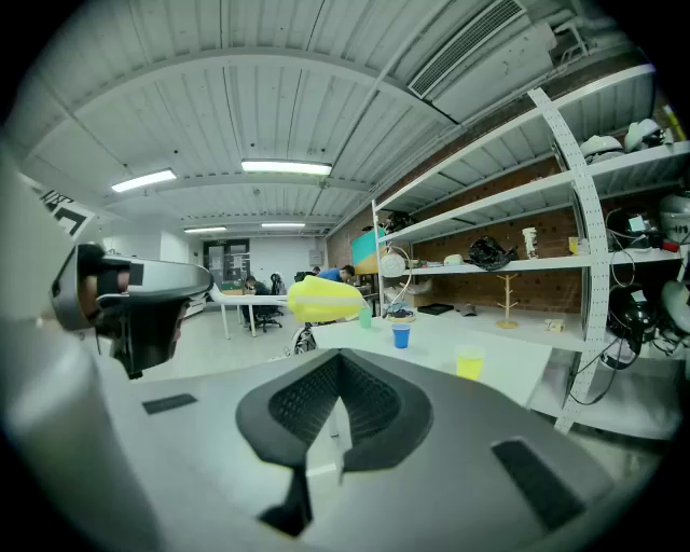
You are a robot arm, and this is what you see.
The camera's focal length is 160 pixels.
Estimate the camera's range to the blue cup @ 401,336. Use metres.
Roughly 0.513 metres from the viewpoint.
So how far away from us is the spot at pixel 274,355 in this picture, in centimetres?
Roughly 204.2 centimetres.
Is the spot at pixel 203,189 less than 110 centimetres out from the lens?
No
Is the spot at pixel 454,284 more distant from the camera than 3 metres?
No
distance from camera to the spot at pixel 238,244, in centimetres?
507.4 centimetres.
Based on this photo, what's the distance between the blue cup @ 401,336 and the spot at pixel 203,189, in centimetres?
It's about 415.5 centimetres.
